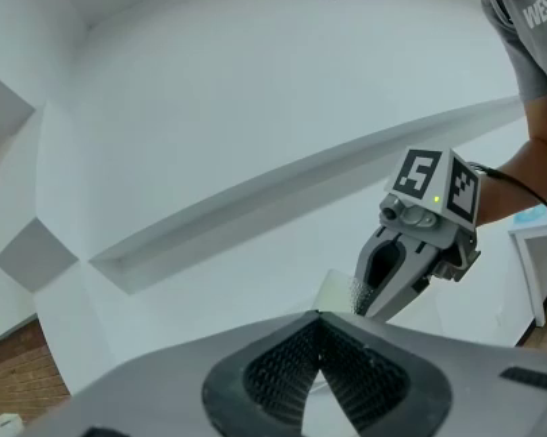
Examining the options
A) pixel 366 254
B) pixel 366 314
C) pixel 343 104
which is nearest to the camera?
pixel 366 314

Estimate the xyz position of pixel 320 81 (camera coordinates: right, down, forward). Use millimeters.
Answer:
(152, -498, 634)

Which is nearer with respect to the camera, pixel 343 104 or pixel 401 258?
pixel 401 258

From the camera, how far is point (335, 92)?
62.6 cm

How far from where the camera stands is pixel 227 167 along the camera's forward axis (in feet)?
2.066

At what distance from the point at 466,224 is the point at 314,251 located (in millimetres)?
608

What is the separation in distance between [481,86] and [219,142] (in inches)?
53.22

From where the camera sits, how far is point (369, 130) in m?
0.608

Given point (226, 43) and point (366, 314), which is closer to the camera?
point (366, 314)

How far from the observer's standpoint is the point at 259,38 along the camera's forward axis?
676 millimetres

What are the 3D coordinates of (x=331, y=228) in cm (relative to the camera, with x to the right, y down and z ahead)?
(21.7, 4.0, 74.4)

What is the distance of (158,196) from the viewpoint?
0.629 metres

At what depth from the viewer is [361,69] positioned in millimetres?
630

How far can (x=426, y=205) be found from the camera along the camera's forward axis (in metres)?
0.153

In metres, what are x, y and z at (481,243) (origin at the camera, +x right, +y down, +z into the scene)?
(0.973, 0.136, 0.657)

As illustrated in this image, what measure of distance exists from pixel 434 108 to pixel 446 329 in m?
0.960

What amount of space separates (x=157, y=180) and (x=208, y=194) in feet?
0.624

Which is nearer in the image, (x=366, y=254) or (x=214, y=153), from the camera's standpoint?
(x=366, y=254)

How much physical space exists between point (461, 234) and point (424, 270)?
0.053 metres

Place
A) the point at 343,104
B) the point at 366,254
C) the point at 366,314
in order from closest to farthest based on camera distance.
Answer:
the point at 366,314 < the point at 366,254 < the point at 343,104

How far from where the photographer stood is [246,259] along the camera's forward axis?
2.444ft

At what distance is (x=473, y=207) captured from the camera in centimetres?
14.3

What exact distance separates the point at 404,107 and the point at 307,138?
0.418 m
